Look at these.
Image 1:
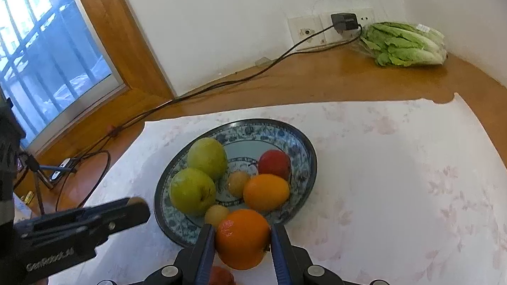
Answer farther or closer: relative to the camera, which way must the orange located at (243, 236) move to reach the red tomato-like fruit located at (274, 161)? farther
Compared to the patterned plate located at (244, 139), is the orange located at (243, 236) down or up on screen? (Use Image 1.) down
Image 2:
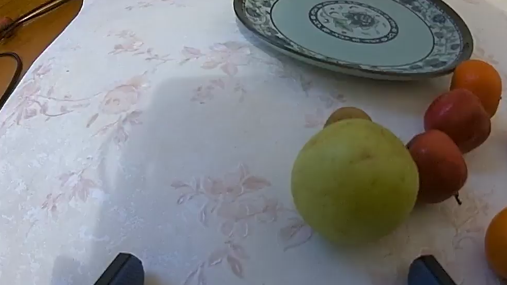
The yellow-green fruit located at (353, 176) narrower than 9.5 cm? yes
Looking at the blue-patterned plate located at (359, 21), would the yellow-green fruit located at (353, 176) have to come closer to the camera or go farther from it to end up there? farther
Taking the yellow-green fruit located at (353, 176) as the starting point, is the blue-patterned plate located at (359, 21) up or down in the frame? up
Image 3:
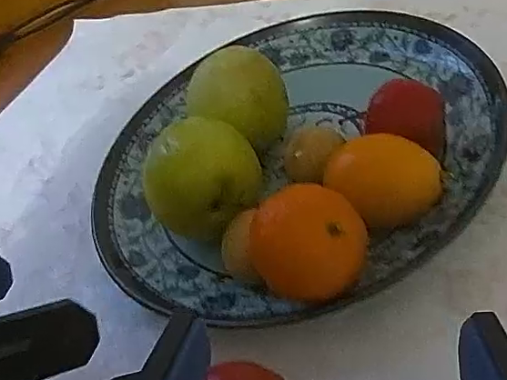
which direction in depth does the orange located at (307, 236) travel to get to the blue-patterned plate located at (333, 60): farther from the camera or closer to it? farther
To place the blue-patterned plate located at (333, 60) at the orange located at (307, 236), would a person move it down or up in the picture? down
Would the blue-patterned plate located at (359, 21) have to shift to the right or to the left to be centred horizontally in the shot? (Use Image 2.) left
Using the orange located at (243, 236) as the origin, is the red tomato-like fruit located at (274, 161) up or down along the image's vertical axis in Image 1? up
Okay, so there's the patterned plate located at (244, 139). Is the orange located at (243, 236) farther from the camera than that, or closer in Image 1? closer
